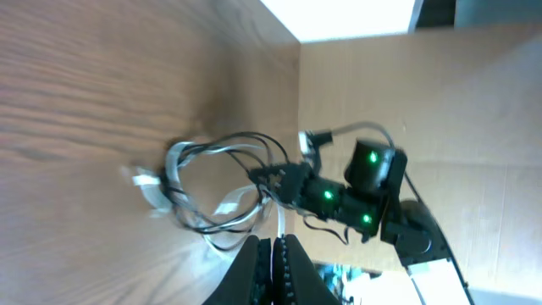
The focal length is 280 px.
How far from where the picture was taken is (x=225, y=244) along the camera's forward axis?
1.932 ft

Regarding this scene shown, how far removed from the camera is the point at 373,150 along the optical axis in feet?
1.170

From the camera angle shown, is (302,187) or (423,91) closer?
(302,187)

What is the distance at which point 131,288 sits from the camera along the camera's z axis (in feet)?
1.198

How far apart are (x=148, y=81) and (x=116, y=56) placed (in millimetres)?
53

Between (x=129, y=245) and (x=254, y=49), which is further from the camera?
(x=254, y=49)

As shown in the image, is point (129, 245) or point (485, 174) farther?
point (485, 174)

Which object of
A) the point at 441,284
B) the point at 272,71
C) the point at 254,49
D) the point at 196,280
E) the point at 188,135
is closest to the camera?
the point at 441,284

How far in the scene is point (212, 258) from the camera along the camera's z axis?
54.6cm

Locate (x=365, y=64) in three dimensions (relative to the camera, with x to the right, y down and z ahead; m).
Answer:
(0.308, -0.294, 0.916)

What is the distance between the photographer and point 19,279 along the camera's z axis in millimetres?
250

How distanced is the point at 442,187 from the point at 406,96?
1.026ft

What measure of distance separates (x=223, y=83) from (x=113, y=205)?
0.310 metres

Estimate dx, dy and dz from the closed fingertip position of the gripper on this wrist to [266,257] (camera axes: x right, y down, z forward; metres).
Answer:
(-0.001, -0.003, -0.015)

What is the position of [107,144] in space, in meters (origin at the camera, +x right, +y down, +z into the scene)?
(-0.195, -0.010, 0.321)

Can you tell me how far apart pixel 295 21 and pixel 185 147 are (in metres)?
0.577

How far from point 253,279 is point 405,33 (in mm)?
989

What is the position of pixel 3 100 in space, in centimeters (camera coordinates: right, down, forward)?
(-22.9, -4.5, 23.2)

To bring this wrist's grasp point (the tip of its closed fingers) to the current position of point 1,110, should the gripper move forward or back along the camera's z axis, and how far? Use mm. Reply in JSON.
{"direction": "forward", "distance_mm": 135}

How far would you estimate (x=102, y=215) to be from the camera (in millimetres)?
322

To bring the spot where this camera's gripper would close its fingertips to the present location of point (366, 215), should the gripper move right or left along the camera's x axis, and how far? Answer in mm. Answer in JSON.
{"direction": "right", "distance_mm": 127}

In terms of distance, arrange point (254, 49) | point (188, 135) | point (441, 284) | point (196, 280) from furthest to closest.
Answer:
point (254, 49), point (196, 280), point (188, 135), point (441, 284)

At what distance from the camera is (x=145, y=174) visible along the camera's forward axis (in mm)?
377

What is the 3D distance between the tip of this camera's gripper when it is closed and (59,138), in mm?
282

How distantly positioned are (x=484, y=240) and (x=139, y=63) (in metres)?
1.040

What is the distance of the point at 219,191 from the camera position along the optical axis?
1.820ft

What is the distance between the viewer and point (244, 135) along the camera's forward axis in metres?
0.635
